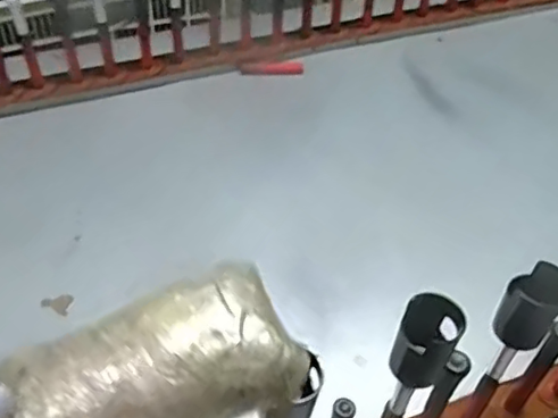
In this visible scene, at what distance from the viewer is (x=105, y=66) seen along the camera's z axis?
1.050m

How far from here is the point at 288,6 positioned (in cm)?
111.2

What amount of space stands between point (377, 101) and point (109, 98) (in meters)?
0.413

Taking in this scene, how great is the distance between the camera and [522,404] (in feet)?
2.263

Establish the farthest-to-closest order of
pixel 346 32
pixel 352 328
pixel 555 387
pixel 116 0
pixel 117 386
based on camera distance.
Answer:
pixel 346 32 → pixel 116 0 → pixel 352 328 → pixel 555 387 → pixel 117 386

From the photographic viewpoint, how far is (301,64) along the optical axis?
1.132m

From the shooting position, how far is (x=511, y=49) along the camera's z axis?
45.10 inches

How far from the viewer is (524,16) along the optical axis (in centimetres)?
128.2

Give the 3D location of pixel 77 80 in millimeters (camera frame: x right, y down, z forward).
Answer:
(-309, -198, 1044)

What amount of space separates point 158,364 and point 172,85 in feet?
2.583

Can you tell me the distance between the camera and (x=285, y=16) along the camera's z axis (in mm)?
1122

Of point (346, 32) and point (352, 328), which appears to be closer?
point (352, 328)

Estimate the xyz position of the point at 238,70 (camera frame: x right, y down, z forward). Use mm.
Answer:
(-67, -228, 1125)

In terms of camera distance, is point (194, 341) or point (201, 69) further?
point (201, 69)

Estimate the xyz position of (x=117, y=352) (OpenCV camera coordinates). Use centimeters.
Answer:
(-8.1, 7.2, 34.0)

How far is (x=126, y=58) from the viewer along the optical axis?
105.6 cm

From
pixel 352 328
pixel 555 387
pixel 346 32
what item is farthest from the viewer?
pixel 346 32

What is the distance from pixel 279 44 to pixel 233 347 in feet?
2.839

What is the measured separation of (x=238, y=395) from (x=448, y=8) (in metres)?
1.062

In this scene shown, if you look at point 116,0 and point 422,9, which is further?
point 422,9

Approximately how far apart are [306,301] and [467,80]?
1.586 feet

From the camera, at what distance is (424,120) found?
1028 millimetres

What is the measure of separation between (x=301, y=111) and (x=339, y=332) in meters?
0.412
